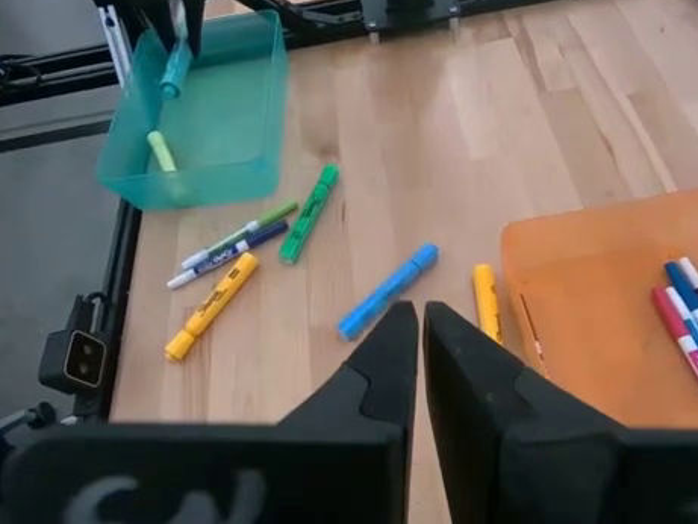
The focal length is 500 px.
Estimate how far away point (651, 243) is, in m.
0.446
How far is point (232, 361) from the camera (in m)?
0.460
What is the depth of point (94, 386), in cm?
44.6
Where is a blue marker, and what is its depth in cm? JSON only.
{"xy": [421, 261], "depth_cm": 46.9}
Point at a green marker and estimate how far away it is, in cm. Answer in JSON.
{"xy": [306, 220], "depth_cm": 51.2}
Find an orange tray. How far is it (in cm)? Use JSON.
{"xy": [585, 256], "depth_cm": 45.0}
